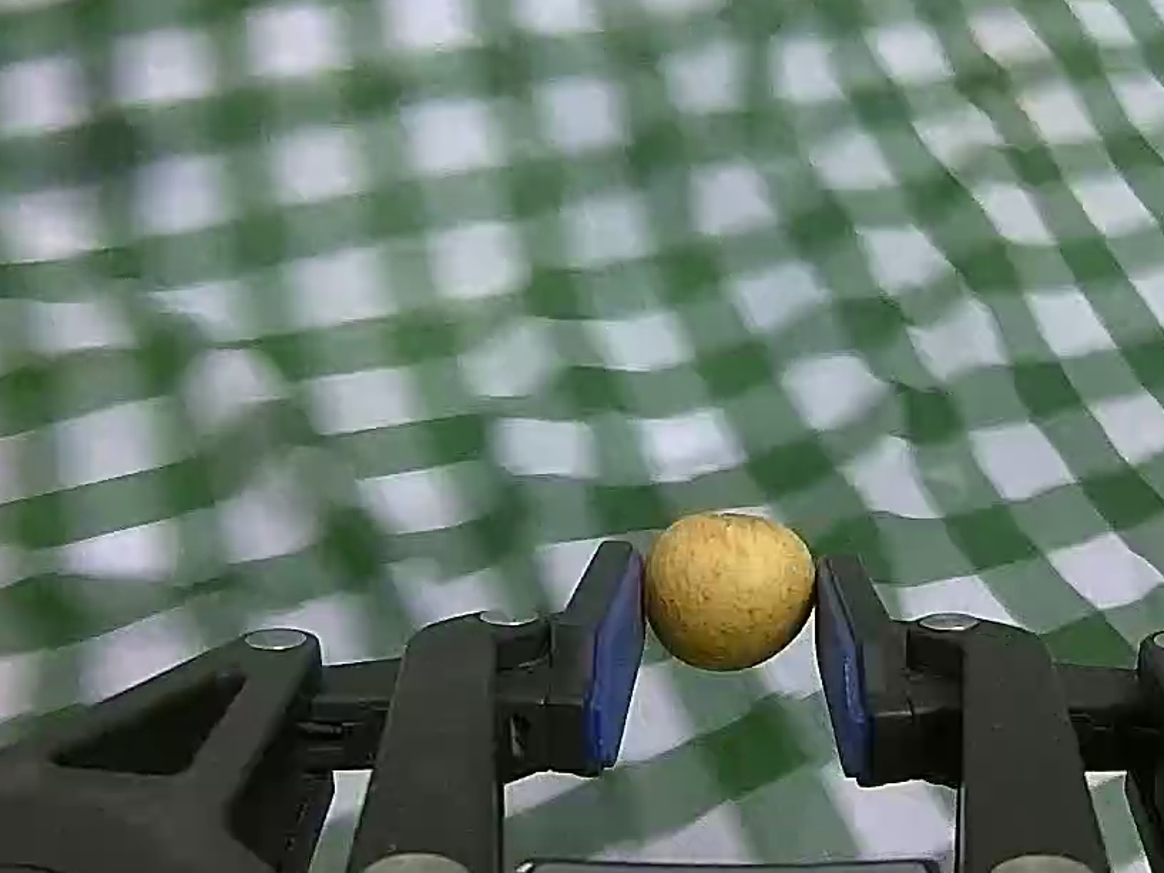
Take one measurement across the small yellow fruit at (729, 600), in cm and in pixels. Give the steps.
Real size ≈ 2.1 cm
Opposite edges: (729, 514), (729, 670)
Apparent size = 670 - 514 = 156 px
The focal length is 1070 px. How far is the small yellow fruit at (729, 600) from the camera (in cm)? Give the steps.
Depth = focal length * real size / apparent size = 1070 * 2.1 / 156 = 14.4 cm
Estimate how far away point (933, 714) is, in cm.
9.3
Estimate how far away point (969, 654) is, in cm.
9.3
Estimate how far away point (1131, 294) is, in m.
0.451
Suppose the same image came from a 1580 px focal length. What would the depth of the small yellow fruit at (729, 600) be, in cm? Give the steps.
Depth = focal length * real size / apparent size = 1580 * 2.1 / 156 = 21.3 cm
